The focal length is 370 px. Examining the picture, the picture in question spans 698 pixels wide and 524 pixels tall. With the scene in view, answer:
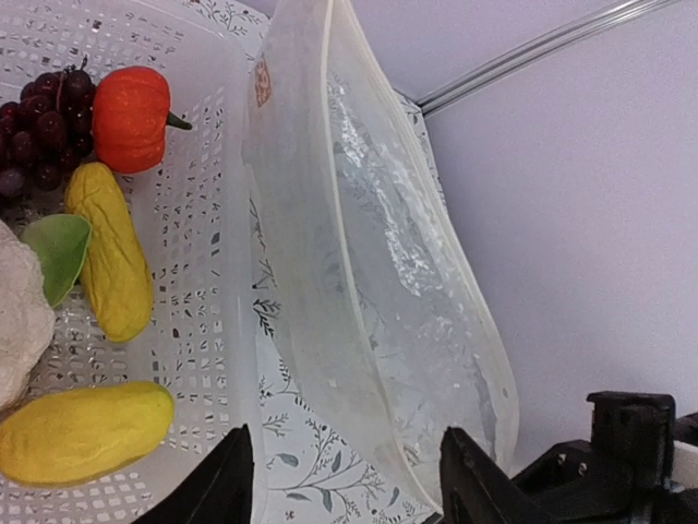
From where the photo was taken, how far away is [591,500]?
113 mm

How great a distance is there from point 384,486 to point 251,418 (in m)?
0.275

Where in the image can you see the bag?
[414, 273]

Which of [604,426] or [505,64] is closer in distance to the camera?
[604,426]

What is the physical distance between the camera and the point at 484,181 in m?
0.672

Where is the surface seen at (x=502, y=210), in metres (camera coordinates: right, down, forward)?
(0.290, -0.088, 0.646)

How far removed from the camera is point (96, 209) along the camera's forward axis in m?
0.194

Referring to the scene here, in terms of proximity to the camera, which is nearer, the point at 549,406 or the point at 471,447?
the point at 471,447

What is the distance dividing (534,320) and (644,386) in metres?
0.234

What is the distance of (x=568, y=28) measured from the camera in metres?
0.517

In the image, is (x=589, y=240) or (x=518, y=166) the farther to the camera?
(x=518, y=166)

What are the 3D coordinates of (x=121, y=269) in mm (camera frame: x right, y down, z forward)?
(-137, 7, 199)

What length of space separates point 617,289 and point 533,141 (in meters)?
0.304

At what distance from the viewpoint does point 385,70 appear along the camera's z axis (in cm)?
63.3

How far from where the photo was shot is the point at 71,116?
18.7 cm

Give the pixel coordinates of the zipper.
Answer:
(347, 247)

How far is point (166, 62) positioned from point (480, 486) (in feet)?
1.020

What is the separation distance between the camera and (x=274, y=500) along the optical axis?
27.5 centimetres

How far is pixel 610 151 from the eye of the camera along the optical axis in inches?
19.85
